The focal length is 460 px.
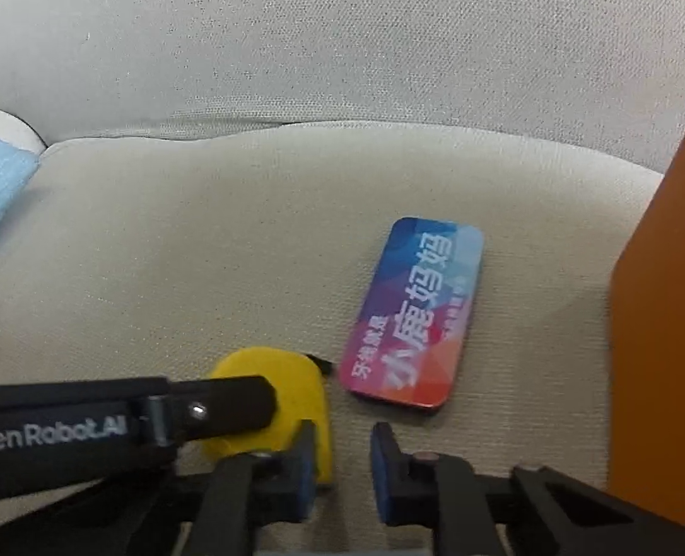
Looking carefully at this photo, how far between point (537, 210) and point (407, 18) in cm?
16.1

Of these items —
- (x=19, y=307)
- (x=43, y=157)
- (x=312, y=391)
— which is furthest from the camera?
(x=43, y=157)

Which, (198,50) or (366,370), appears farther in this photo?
(198,50)

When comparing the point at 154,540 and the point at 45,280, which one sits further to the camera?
the point at 45,280

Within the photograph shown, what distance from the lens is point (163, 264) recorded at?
25.3 cm

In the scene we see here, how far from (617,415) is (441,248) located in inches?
4.13

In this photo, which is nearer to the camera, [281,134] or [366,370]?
[366,370]

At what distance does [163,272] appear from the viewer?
0.819ft

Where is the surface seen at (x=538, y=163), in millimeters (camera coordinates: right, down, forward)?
(119, -72, 268)

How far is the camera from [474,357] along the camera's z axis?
19.1 centimetres

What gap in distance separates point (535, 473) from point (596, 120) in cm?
28.9

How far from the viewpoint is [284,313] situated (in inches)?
8.64

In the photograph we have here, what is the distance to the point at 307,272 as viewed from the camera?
232 millimetres

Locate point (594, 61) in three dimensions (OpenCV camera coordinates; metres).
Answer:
(0.168, -0.151, 0.265)

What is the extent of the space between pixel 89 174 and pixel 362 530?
0.32 m

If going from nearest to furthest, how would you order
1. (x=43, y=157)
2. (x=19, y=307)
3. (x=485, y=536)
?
1. (x=485, y=536)
2. (x=19, y=307)
3. (x=43, y=157)

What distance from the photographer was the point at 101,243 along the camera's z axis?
0.28m

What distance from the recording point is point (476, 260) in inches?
8.02

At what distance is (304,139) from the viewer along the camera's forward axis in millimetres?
306

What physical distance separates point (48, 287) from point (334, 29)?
259mm

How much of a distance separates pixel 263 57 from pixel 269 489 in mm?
325

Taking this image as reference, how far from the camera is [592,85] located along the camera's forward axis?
275mm

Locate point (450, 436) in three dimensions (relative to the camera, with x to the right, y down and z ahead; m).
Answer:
(0.041, 0.060, 0.171)
